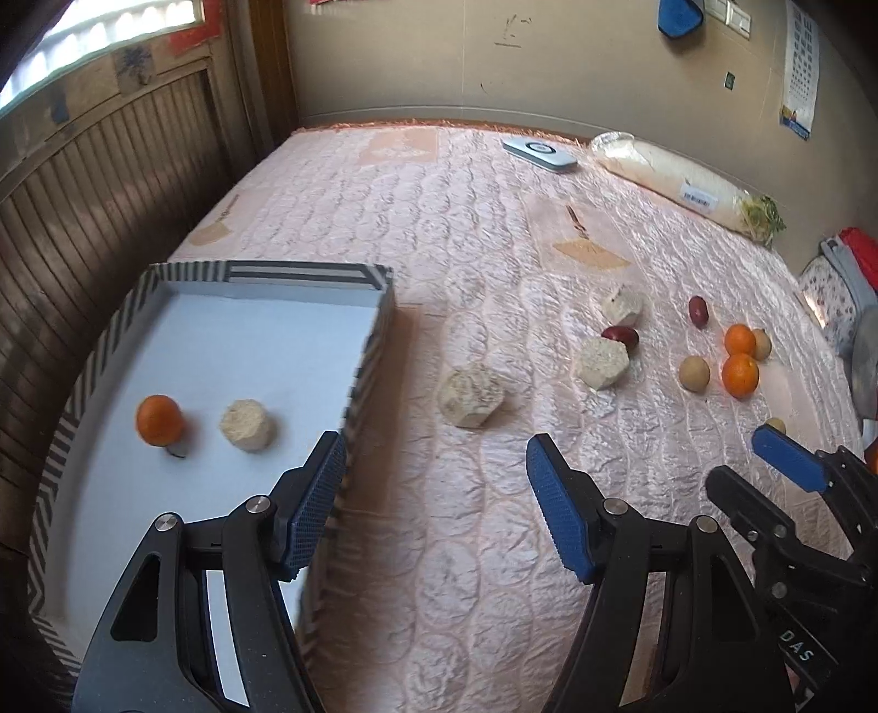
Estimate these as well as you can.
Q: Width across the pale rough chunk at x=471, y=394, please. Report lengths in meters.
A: About 0.036 meters
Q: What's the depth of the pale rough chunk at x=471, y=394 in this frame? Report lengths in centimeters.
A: About 16.8 centimeters
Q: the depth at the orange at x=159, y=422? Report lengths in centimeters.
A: About 14.6 centimeters
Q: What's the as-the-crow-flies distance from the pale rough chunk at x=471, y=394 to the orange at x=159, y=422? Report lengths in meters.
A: About 0.180 meters
